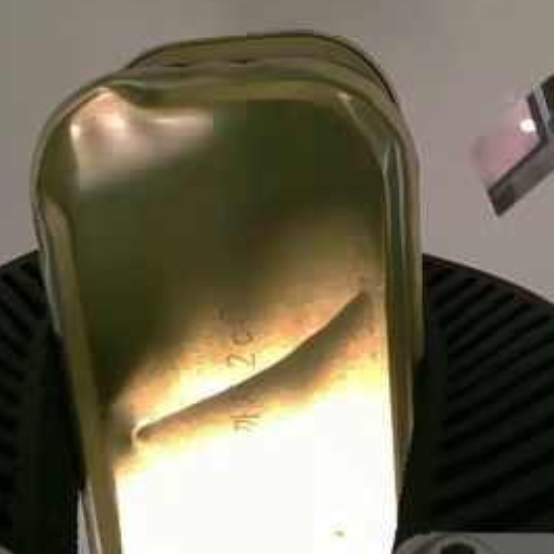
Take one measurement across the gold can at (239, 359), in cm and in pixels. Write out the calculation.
True span ≈ 4.6 cm
Opposite edges: (67, 367), (420, 351)
Span in the image = sqrt((420 - 67)^2 + (367 - 351)^2) = 353 px
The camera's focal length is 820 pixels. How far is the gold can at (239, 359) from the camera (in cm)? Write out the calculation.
Depth = focal length * true span / span in the image = 820 * 4.6 / 353 = 10.7 cm
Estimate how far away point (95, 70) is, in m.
0.244
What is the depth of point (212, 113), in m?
0.097
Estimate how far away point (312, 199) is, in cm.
10.0
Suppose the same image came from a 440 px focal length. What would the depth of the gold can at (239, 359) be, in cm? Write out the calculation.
Depth = focal length * true span / span in the image = 440 * 4.6 / 353 = 5.7 cm
